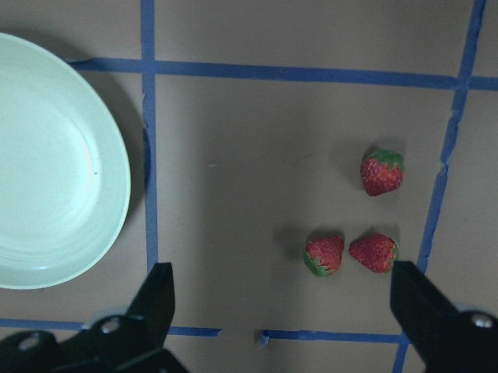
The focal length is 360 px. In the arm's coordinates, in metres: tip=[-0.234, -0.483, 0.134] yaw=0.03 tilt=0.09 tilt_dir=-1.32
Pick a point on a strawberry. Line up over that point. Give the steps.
Strawberry: at (383, 169)
Spot straight below the gripper: (269, 181)
Gap right in the picture ≈ 0.082 m
Gap up in the picture ≈ 0.016 m
Picture right, in the arm's axes = (cos(yaw), sin(yaw)) = (cos(0.03), sin(0.03)) = (1.000, 0.030)
Picture up, in the arm's axes = (-sin(yaw), cos(yaw)) = (-0.030, 1.000)
Move = gap right · picture right + gap up · picture up = 0.082 · (1.000, 0.030) + 0.016 · (-0.030, 1.000) = (0.082, 0.018) m
Target = tip + move = (-0.234, -0.483) + (0.082, 0.018) = (-0.152, -0.465) m
Length of the move = √(0.082² + 0.018²) = 0.084 m
Lined up before the move (within 0.02 m)? 0.084 ≥ 0.02, so no
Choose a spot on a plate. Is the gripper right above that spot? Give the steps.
Plate: at (64, 166)
Spot straight below the gripper: (269, 181)
Gap right in the picture ≈ -0.161 m
Gap up in the picture ≈ 0.018 m
Picture right, in the arm's axes = (cos(yaw), sin(yaw)) = (cos(0.03), sin(0.03)) = (1.000, 0.030)
Picture up, in the arm's axes = (-sin(yaw), cos(yaw)) = (-0.030, 1.000)
Move = gap right · picture right + gap up · picture up = -0.161 · (1.000, 0.030) + 0.018 · (-0.030, 1.000) = (-0.162, 0.013) m
Target = tip + move = (-0.234, -0.483) + (-0.162, 0.013) = (-0.396, -0.470) m
Length of the move = √((-0.162)² + 0.013²) = 0.163 m
Lined up (within 0.02 m)? 0.163 ≥ 0.02, so no
